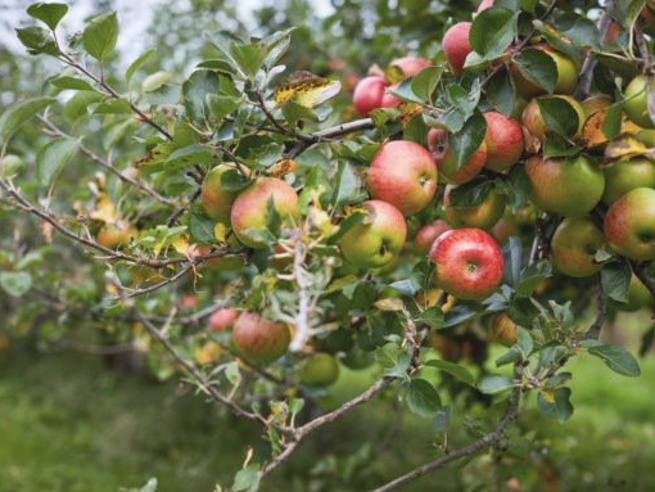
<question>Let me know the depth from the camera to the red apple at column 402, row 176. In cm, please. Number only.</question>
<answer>83.0</answer>
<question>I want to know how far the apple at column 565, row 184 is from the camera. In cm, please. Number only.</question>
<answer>83.9</answer>
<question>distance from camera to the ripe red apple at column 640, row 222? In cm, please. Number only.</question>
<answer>83.0</answer>
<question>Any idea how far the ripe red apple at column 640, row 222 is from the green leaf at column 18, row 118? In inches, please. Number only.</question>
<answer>23.3</answer>
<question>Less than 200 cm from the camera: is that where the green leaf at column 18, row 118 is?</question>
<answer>Yes</answer>
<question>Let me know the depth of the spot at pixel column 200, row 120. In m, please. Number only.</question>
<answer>0.830</answer>
